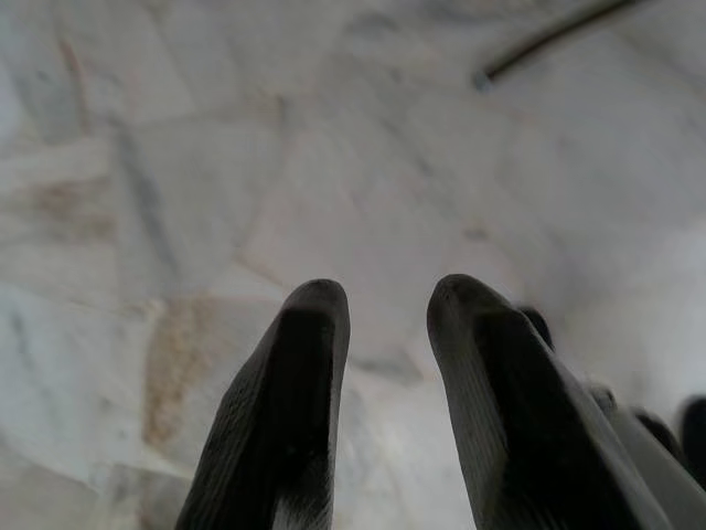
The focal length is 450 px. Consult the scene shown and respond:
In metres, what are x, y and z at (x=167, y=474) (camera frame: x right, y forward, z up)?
(-0.353, 0.826, -0.385)

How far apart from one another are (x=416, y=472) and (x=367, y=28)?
75.8 cm

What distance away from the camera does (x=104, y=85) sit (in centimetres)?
86.7

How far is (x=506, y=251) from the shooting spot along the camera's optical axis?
0.680m

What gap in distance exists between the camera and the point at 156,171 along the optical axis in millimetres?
846

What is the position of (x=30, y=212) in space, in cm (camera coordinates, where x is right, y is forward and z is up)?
(-66.2, 89.8, 10.9)

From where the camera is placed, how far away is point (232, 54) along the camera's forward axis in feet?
2.718

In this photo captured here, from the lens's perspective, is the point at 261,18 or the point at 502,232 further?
the point at 261,18

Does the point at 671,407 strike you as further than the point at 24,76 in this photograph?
No

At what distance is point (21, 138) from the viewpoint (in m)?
0.904

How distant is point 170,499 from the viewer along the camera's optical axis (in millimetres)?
824

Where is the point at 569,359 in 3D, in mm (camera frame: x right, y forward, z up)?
(313, 658, -137)

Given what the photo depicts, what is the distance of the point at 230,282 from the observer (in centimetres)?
81.0

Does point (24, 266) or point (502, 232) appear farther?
point (24, 266)

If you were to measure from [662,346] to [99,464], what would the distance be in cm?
99.3

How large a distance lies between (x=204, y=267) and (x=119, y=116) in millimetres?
346

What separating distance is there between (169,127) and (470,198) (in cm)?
57.4

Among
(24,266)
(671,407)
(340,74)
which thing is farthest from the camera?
(24,266)

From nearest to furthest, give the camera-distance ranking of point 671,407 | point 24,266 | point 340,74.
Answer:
point 671,407, point 340,74, point 24,266

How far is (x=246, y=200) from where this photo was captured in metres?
0.814

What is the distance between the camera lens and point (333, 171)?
77.5 cm

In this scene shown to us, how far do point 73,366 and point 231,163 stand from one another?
50.5 centimetres

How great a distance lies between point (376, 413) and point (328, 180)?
0.397m
